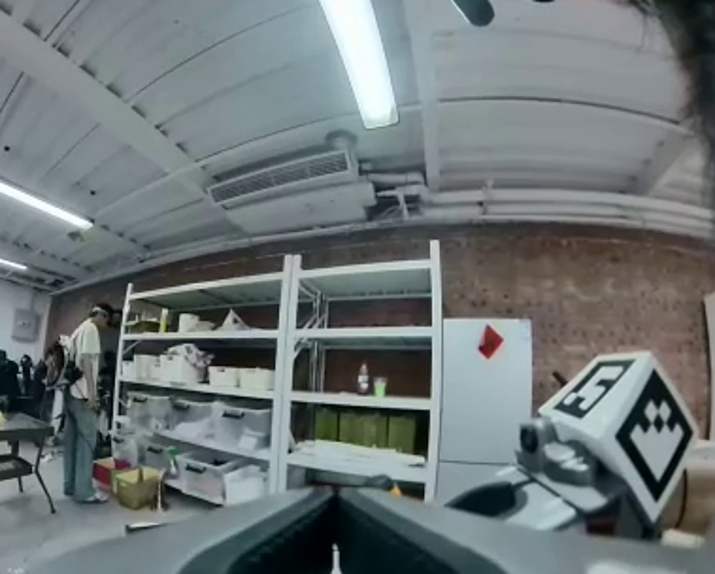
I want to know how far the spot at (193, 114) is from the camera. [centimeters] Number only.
182.2
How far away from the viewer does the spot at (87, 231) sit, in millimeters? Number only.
2957
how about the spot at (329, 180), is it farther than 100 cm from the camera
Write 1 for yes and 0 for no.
1
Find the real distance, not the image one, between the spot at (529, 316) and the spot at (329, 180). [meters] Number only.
1.926
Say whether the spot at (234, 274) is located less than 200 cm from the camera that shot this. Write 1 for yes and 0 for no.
0
